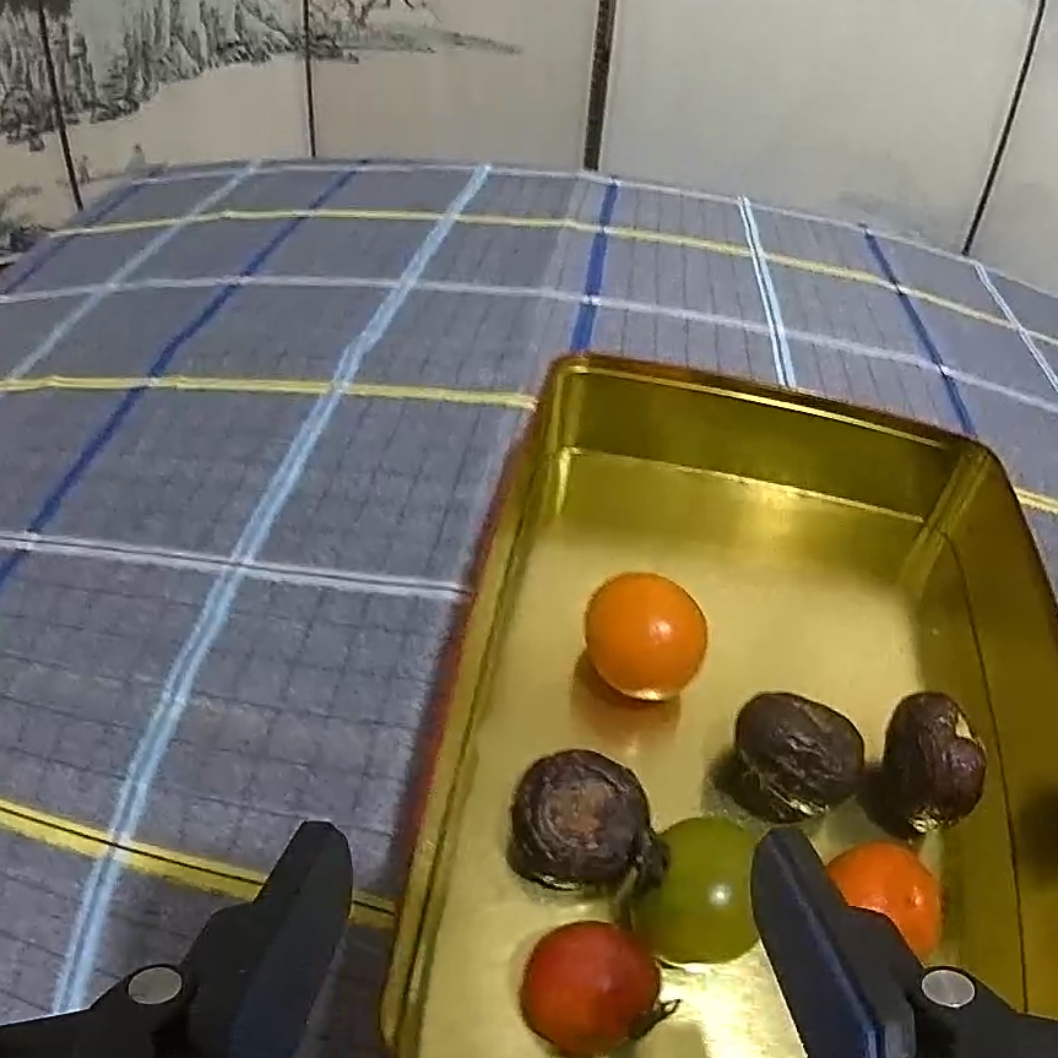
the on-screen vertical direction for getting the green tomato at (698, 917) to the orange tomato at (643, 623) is up
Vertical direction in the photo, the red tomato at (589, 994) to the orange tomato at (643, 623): up.
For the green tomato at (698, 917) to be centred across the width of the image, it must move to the left.
